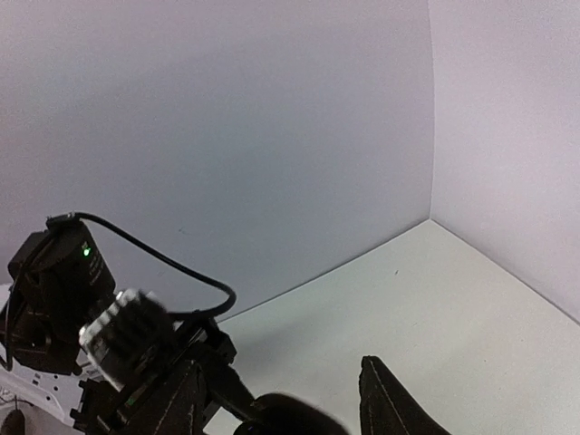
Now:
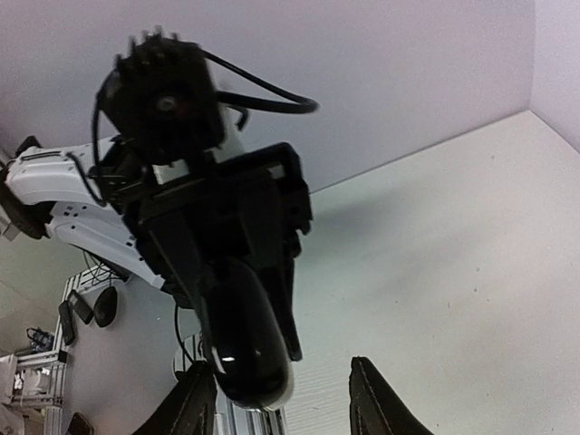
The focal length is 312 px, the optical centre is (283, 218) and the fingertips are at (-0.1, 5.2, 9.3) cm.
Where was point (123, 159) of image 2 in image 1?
[21, 316]
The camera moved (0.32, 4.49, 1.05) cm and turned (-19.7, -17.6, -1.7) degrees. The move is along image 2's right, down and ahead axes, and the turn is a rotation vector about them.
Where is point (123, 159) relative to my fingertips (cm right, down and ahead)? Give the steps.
Same point in image 1: (21, 316)
Lens distortion: too large to triangulate
Depth ≈ 27.3 cm
Right of the camera ≈ -15.6 cm
Down from the camera ≈ -5.7 cm
Offset = (right, down, depth) − fingertips = (-15.6, -5.7, 27.3) − (-0.1, 5.2, 9.3) = (-15.5, -10.9, 18.0) cm
If I closed now, would that point be between the fingertips? no
